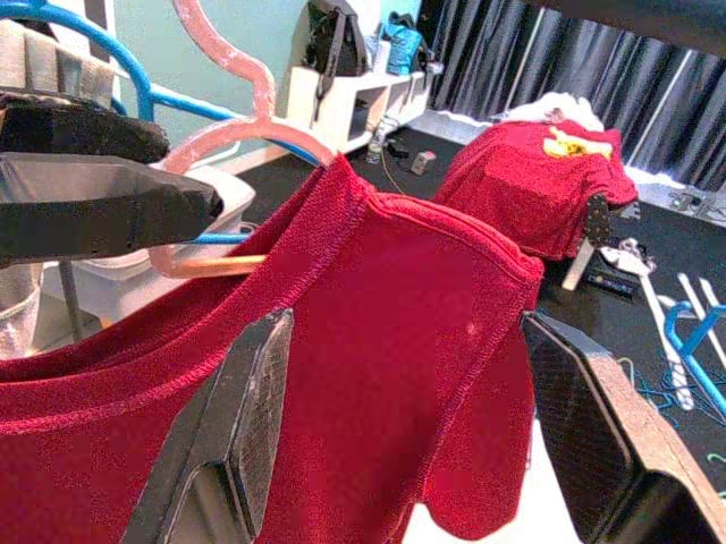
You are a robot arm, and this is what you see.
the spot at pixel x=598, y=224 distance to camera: 111.0 centimetres
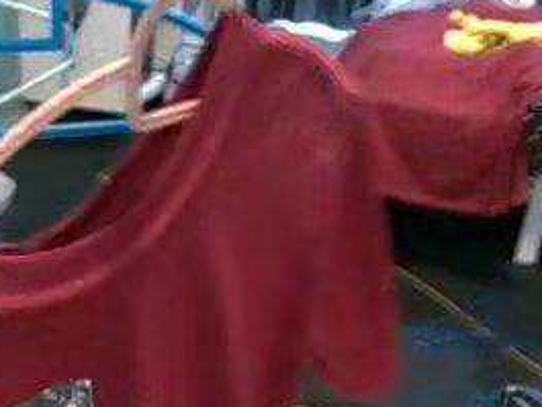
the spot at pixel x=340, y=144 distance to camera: 39.2 centimetres
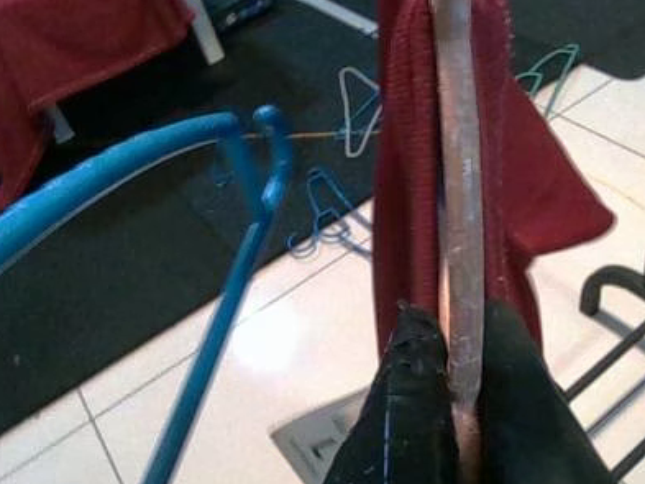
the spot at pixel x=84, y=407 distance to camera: 103.4 centimetres
